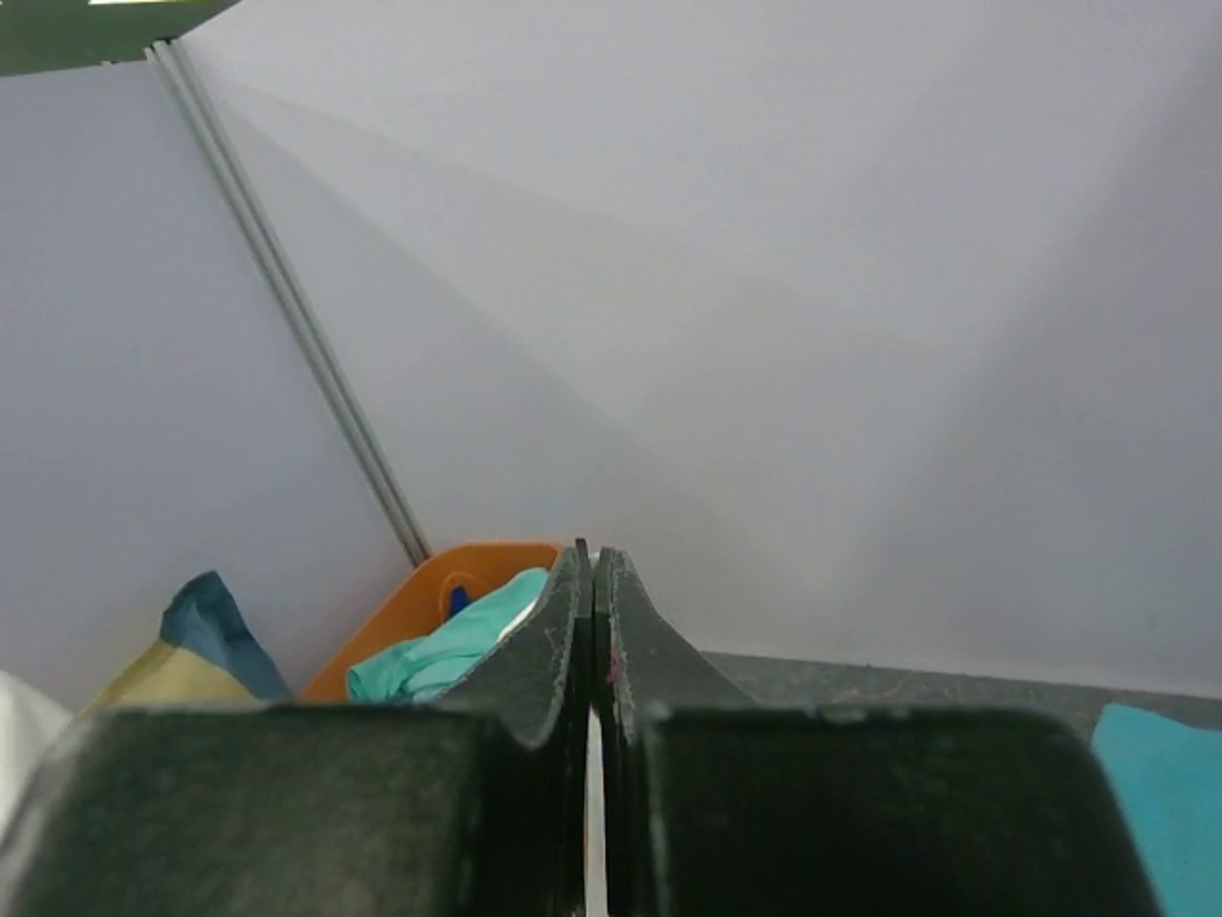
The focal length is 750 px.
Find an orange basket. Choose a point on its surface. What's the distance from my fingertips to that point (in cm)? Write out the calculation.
Where the fingertips would meet: at (598, 565), depth ≈ 14.9 cm
Orange basket: at (482, 568), depth ≈ 118.0 cm
Forward = object depth - fingertip depth = 118.0 - 14.9 = 103.1 cm
Right of the fingertips ≈ -19.7 cm
Down from the fingertips ≈ 14.9 cm
Distance = sqrt(forward^2 + right^2 + down^2) = sqrt(103.1^2 + (-19.7)^2 + 14.9^2) = 106.0 cm
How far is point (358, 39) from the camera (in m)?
0.814
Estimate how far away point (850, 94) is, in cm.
63.4
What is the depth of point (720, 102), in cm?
68.4
